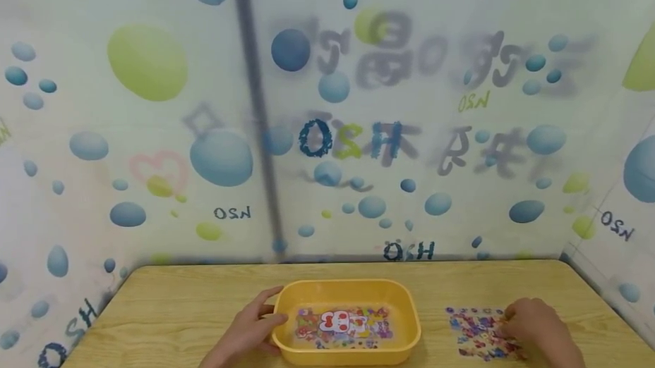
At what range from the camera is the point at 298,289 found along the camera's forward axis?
62.0cm

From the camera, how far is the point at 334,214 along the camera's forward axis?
73.4 centimetres

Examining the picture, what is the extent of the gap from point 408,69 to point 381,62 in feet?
0.158

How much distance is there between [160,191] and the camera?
2.232ft

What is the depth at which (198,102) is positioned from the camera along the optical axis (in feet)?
1.939

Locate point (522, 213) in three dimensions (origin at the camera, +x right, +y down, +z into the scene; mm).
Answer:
(415, 71, 716)

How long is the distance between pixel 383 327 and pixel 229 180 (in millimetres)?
426

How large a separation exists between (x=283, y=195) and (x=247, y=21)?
355mm

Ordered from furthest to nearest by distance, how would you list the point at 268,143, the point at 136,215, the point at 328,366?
the point at 136,215, the point at 268,143, the point at 328,366

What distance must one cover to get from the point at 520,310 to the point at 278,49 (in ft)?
2.005

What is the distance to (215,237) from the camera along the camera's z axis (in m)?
0.740

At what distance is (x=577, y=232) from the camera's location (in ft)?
2.416

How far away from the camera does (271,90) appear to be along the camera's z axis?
59.2 centimetres

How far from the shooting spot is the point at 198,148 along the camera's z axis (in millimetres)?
624

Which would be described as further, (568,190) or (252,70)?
(568,190)

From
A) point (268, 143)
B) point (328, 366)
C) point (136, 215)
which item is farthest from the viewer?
point (136, 215)

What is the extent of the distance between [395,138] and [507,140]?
21.7cm

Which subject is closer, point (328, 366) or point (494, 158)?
point (328, 366)

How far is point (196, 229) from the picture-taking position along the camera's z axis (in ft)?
2.390

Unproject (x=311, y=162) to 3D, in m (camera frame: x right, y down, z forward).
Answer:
(-0.033, -0.049, 0.679)

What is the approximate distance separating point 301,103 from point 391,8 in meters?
0.222

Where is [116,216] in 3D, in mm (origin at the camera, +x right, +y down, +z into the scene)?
(-439, 74, 690)

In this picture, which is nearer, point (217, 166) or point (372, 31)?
point (372, 31)
